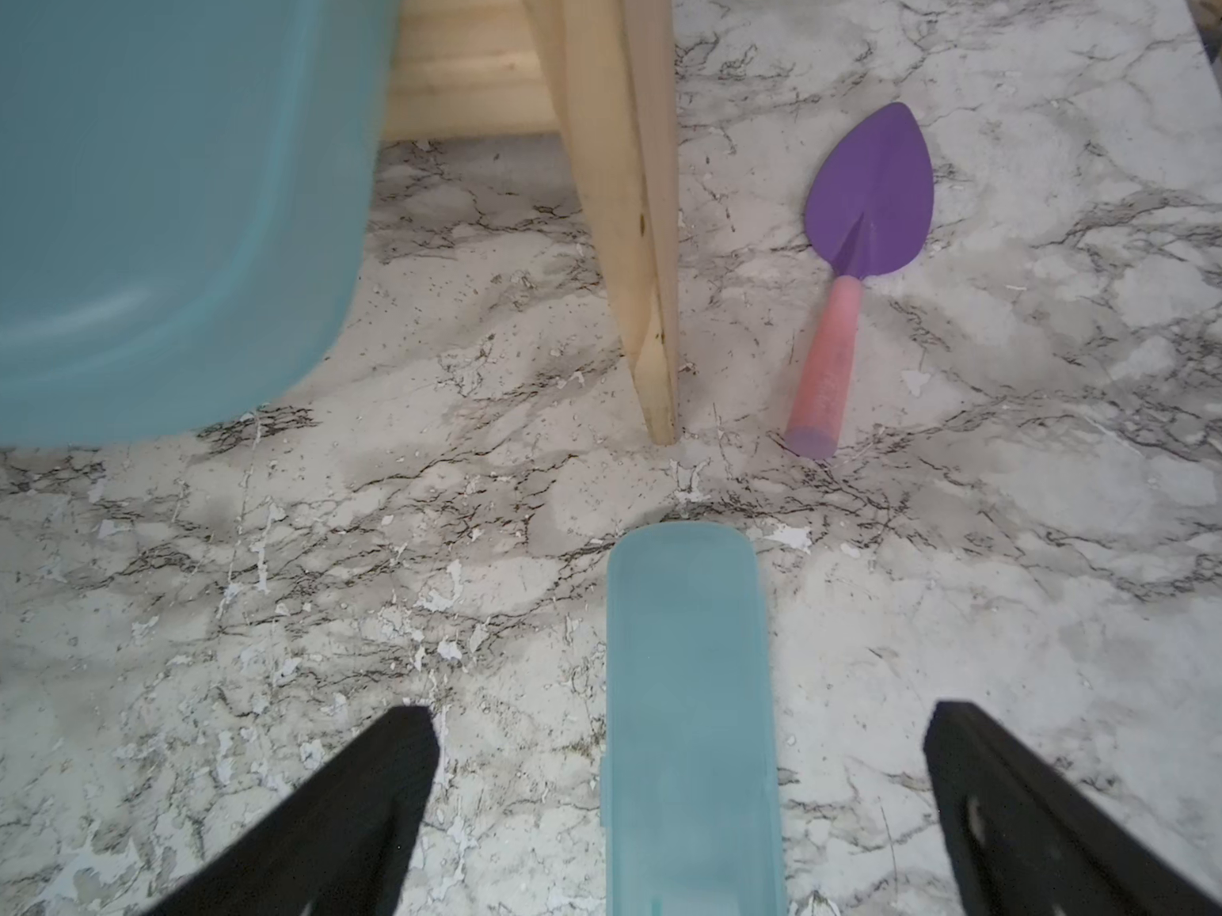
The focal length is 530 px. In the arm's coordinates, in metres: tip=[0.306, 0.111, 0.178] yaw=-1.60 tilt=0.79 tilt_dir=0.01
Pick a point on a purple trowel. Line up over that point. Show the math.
Purple trowel: pixel (873, 195)
Spot straight below the gripper: (679, 675)
Gap right in the image: about 0.116 m
Gap up in the image: about 0.250 m
Image right, in the arm's axes = (cos(yaw), sin(yaw)) = (cos(-1.60), sin(-1.60)) = (-0.029, -1.000)
Image up, in the arm's axes = (-sin(yaw), cos(yaw)) = (1.000, -0.029)
Move = gap right * image right + gap up * image up = 0.116 * (-0.029, -1.000) + 0.250 * (1.000, -0.029) = (0.247, -0.123) m
New position = tip + move = (0.306, 0.111) + (0.247, -0.123) = (0.553, -0.012) m
Distance to move = sqrt(0.247^2 + (-0.123)^2) = 0.276 m
Lined up already (within 0.02 m)? 0.276 >= 0.02, so no
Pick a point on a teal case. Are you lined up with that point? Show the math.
Teal case: pixel (688, 708)
Spot straight below the gripper: (679, 675)
Gap right in the image: about 0.004 m
Gap up in the image: about -0.013 m
Image right, in the arm's axes = (cos(yaw), sin(yaw)) = (cos(-1.60), sin(-1.60)) = (-0.029, -1.000)
Image up, in the arm's axes = (-sin(yaw), cos(yaw)) = (1.000, -0.029)
Move = gap right * image right + gap up * image up = 0.004 * (-0.029, -1.000) + (-0.013) * (1.000, -0.029) = (-0.013, -0.004) m
New position = tip + move = (0.306, 0.111) + (-0.013, -0.004) = (0.293, 0.107) m
Distance to move = sqrt((-0.013)^2 + (-0.004)^2) = 0.014 m
Lined up (within 0.02 m)? 0.014 < 0.02, so yes
